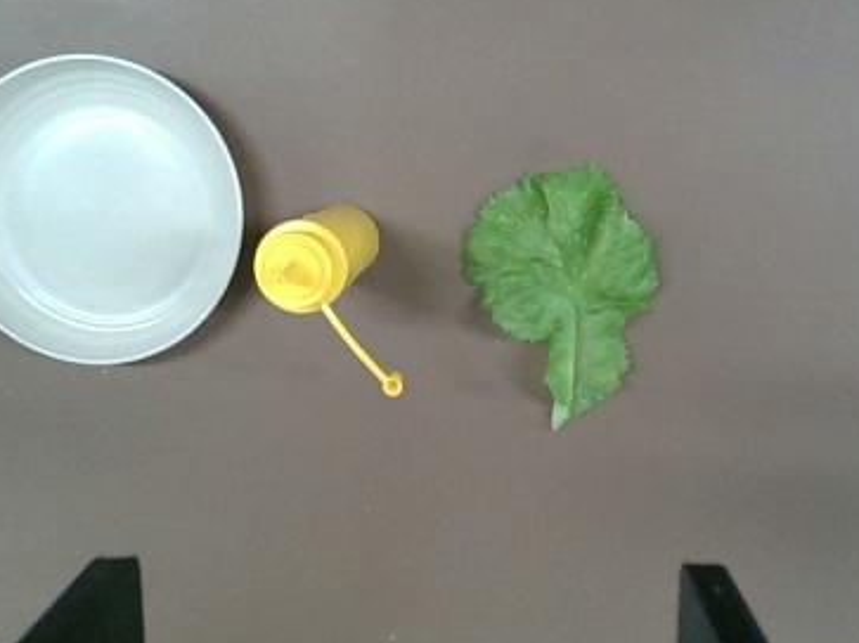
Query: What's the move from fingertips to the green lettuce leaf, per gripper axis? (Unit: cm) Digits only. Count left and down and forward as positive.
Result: [-6.6, -0.5, 42.5]
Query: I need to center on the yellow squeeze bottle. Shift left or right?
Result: left
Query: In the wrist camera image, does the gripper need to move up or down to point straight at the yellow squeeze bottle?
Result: up
